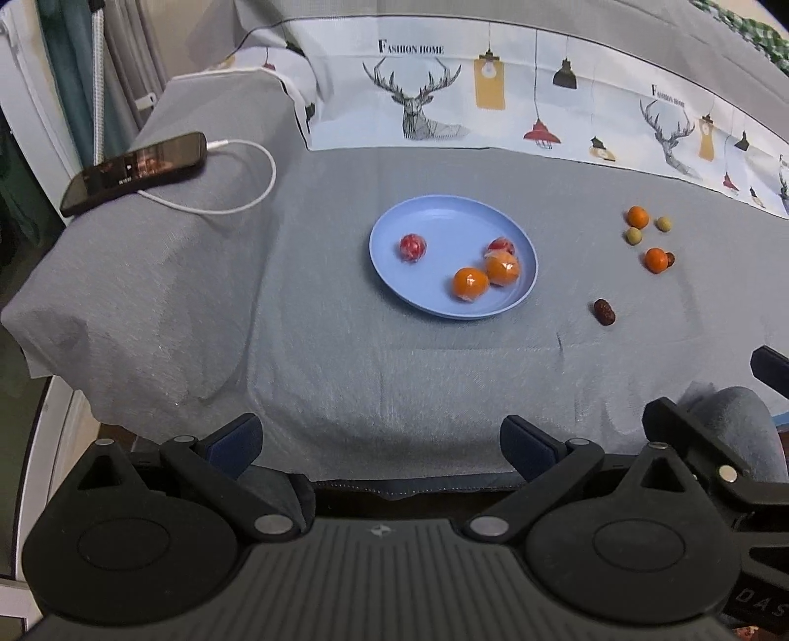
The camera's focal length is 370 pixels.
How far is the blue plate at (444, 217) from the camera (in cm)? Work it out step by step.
Real span ≈ 19.6 cm
Edges: (369, 245), (538, 269)
Span in the image = √((538 - 369)² + (269 - 245)²) = 171 px
Depth = focal length · real span / span in the image = 370 · 19.6 / 171 = 42.4 cm
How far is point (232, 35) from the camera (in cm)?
52.4
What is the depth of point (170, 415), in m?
0.21
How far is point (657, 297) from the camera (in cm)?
39.0
